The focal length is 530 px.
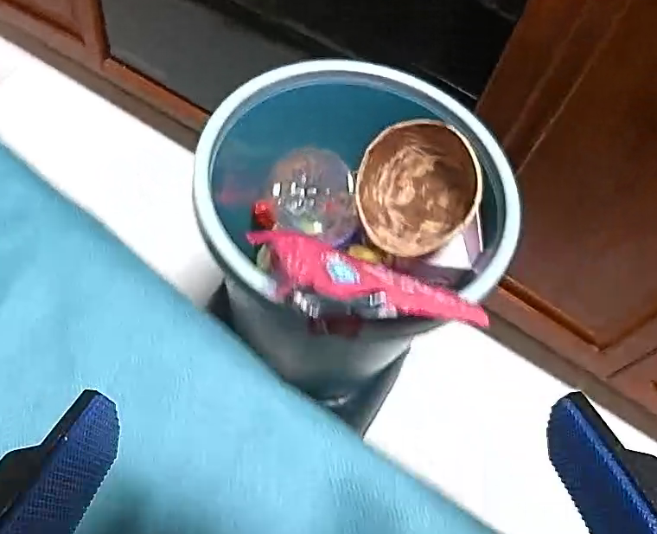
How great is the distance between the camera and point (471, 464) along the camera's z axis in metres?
0.700

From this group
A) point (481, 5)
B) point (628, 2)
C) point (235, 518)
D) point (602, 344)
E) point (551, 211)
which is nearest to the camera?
point (235, 518)

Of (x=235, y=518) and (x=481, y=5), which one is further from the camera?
(x=481, y=5)

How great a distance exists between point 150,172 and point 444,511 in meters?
0.777

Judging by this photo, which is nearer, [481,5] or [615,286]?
[481,5]

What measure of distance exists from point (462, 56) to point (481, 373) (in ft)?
1.575

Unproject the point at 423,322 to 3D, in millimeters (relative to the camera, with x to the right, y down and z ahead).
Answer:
(56, 33, 315)

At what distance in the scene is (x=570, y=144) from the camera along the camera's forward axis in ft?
1.562

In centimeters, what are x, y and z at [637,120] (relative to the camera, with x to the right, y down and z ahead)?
(28.0, -13.1, 41.2)

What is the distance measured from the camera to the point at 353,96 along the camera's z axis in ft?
1.422

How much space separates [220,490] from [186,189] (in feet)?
2.322

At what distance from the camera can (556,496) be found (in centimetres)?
69.0

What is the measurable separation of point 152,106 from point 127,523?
80.9cm

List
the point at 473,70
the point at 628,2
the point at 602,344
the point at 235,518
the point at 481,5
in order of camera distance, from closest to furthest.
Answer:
the point at 235,518, the point at 628,2, the point at 481,5, the point at 473,70, the point at 602,344

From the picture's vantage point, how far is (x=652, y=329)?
1.919 ft

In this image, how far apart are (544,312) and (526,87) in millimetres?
347

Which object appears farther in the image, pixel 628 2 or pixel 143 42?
pixel 143 42

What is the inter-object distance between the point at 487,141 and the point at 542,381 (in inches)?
20.13

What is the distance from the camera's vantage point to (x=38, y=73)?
921 millimetres

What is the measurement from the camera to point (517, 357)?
791mm

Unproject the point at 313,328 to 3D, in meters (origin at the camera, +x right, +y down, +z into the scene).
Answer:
(-0.009, 0.037, 0.317)

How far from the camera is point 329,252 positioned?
0.318m

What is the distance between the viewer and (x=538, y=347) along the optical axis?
0.799 meters
